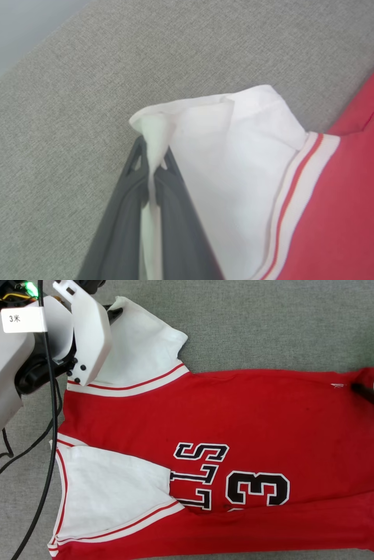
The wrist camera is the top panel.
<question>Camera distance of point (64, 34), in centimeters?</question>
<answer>Close to 18.8 cm.</answer>
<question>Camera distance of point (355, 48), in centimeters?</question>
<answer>Close to 18.0 cm.</answer>
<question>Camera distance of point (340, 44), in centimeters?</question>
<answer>Close to 18.0 cm.</answer>
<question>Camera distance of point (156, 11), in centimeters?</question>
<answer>Close to 18.8 cm.</answer>
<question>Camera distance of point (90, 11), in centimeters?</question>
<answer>Close to 19.4 cm.</answer>
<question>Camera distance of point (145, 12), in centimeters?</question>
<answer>Close to 18.8 cm.</answer>
